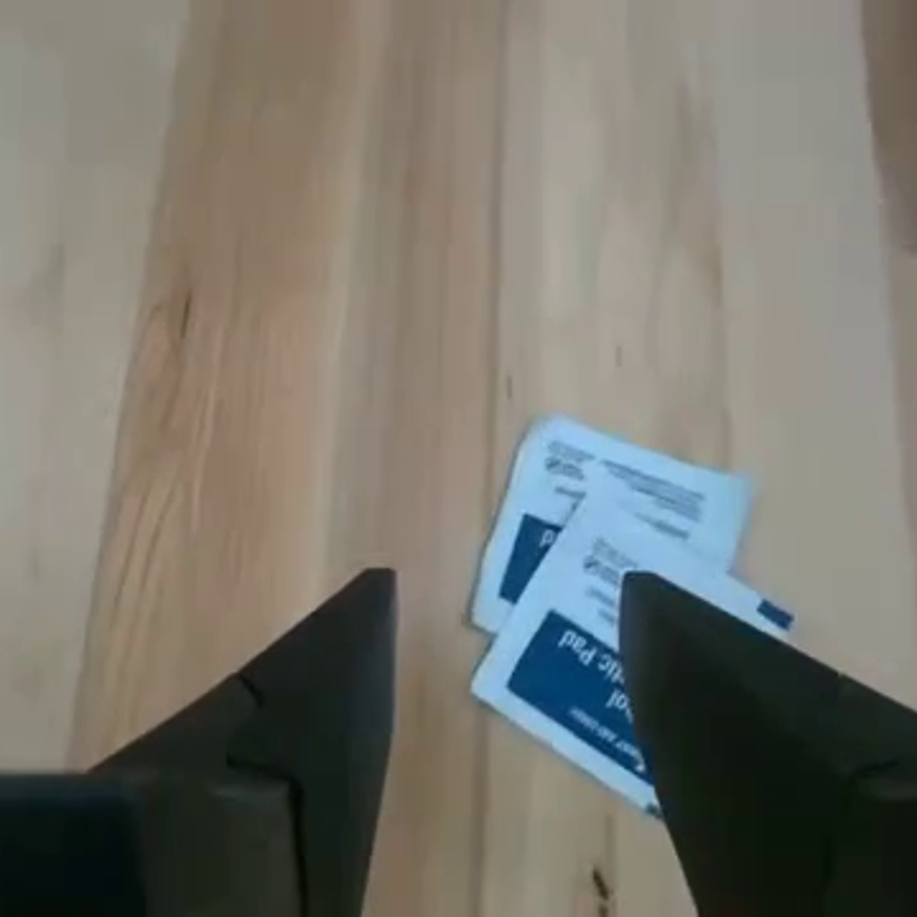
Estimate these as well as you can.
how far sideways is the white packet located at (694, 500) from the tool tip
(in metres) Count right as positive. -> 0.046
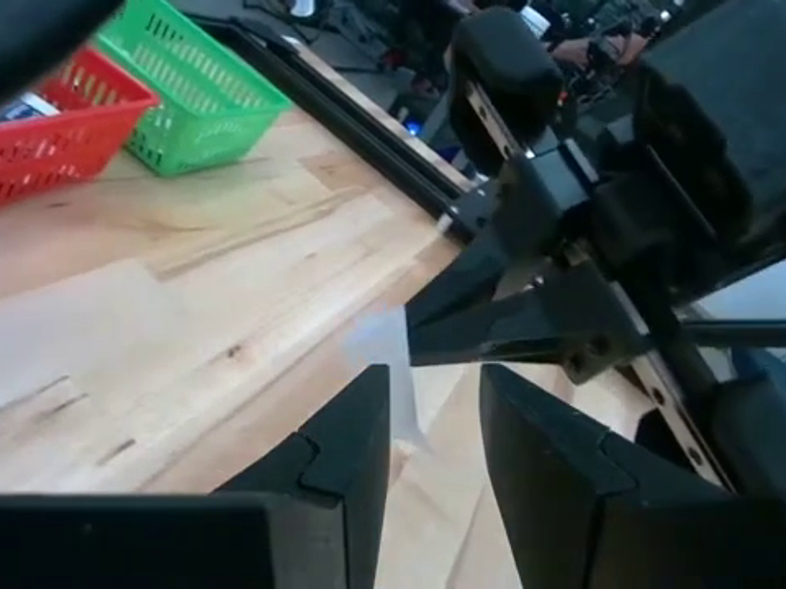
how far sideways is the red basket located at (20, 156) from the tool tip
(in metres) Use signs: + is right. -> -0.171
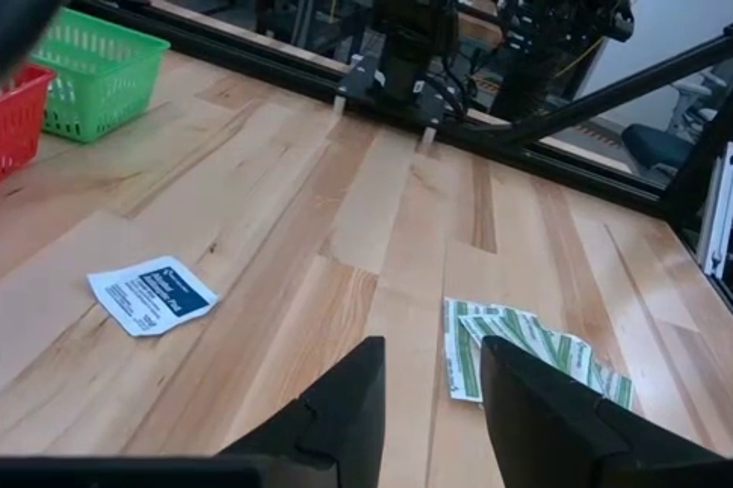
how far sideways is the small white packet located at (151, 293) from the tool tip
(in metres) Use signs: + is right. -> -0.134
